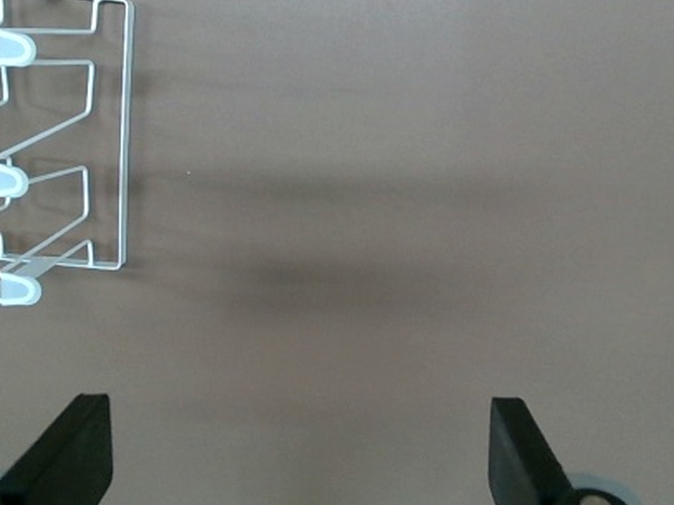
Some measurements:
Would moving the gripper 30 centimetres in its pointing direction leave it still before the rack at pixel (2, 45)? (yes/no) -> no
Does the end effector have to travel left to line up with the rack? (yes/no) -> yes
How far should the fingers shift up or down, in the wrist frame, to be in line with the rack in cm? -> up by 11.3 centimetres
